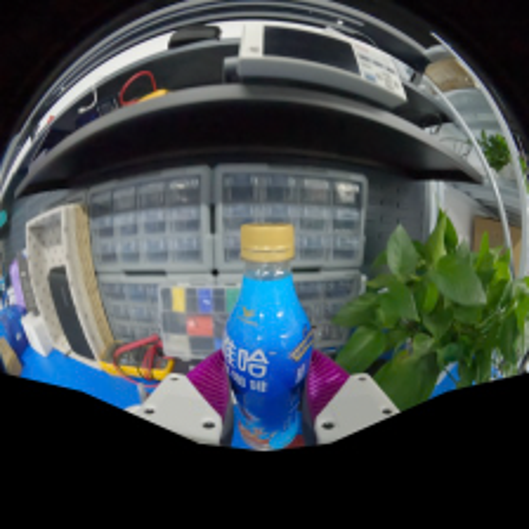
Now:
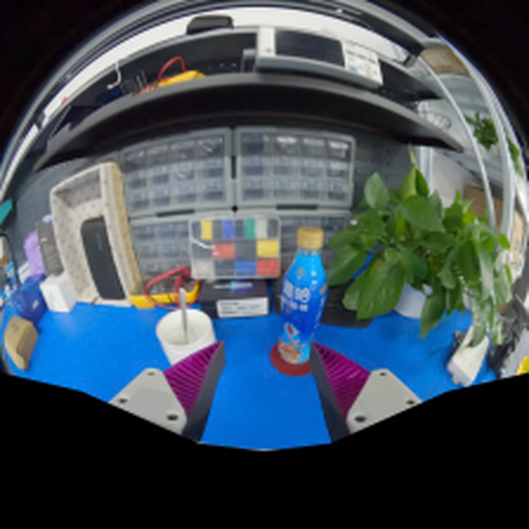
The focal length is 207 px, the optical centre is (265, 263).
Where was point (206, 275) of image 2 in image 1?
[180, 352]
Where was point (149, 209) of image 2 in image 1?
[117, 264]
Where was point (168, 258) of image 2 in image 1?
[141, 323]
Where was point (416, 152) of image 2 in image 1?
[427, 188]
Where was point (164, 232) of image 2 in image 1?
[134, 294]
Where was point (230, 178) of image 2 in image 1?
[208, 233]
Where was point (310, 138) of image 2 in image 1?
[312, 179]
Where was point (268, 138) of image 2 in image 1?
[257, 179]
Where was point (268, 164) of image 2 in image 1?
[257, 214]
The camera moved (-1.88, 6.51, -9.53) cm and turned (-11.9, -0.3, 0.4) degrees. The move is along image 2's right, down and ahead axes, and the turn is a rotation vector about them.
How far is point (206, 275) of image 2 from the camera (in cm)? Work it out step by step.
Match in image 1: (180, 352)
Lens distortion: too large to triangulate
Estimated depth ≈ 43.9 cm
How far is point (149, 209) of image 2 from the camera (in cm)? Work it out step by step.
Match in image 1: (117, 264)
Lens distortion: too large to triangulate
Estimated depth ≈ 42.3 cm
